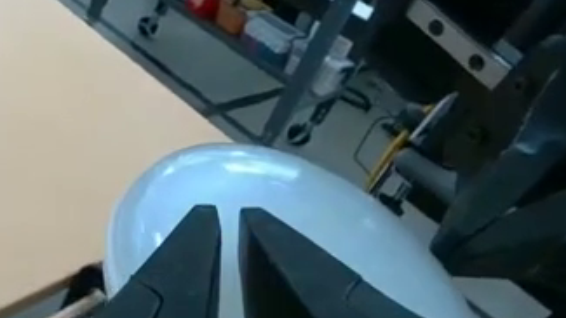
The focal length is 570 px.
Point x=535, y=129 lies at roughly 16.3 cm from the camera.
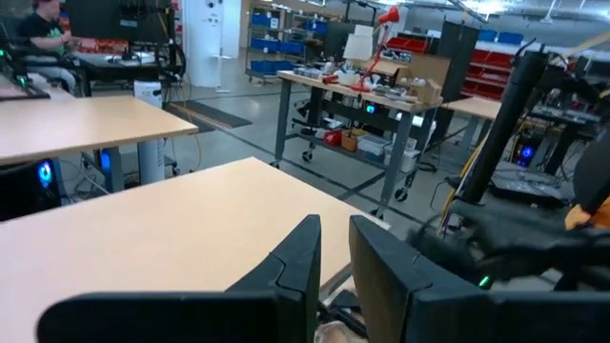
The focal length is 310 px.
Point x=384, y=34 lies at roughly 241.3 cm from the camera.
